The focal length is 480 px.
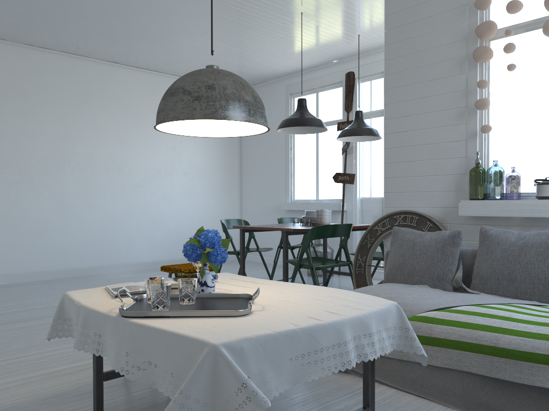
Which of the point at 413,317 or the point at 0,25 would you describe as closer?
the point at 413,317

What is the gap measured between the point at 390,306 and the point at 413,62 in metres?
3.05

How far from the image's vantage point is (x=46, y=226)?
7.58 metres

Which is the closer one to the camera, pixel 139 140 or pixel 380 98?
pixel 380 98

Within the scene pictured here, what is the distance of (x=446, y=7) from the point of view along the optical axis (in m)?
4.30

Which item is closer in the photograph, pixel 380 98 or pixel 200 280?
pixel 200 280

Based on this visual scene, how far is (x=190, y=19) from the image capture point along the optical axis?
20.8ft

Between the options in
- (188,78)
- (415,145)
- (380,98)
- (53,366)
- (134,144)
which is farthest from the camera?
(134,144)

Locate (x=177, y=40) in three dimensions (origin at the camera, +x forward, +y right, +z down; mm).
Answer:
(7179, -1462, -2620)

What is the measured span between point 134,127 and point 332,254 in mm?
4199

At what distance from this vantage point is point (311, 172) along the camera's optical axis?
28.9 feet

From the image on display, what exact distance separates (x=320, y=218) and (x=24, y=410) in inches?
151

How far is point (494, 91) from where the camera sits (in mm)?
4065

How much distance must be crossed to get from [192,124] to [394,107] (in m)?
2.64

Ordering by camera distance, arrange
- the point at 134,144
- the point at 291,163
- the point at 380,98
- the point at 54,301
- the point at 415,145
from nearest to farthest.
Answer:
the point at 415,145, the point at 54,301, the point at 380,98, the point at 134,144, the point at 291,163

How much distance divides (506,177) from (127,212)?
7.59m

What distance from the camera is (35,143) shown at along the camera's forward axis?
293 inches

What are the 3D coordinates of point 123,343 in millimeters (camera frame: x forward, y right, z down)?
(2001, -638, 545)

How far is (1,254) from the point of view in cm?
715

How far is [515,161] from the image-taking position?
3.95m

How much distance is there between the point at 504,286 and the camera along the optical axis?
3363 millimetres

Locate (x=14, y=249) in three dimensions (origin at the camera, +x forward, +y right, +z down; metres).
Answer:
(7.27, -3.97, 0.54)

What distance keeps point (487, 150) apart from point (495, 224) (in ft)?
2.13
